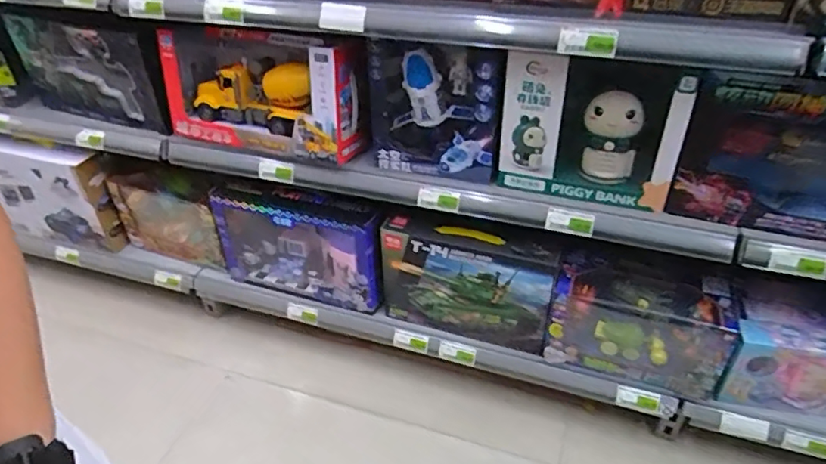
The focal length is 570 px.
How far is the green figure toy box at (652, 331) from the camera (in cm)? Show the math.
Edge pixels: (552, 306), (733, 352)
Actual size ≈ 37.3 cm
Apparent size = √((733 − 552)² + (352 − 306)²) = 187 px
Distance = focal length × actual size / apparent size = 570 × 37.3 / 187 = 113.7 cm
